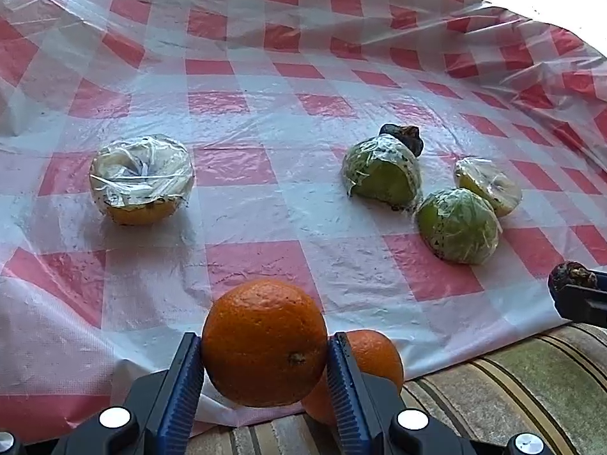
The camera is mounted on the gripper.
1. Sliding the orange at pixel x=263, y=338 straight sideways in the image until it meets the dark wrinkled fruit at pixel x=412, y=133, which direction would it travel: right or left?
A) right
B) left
A) right
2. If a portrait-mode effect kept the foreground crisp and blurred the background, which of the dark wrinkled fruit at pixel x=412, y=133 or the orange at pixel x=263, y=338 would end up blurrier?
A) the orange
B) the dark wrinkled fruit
B) the dark wrinkled fruit
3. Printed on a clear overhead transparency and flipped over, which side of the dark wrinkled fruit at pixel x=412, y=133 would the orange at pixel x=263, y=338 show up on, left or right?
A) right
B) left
A) right
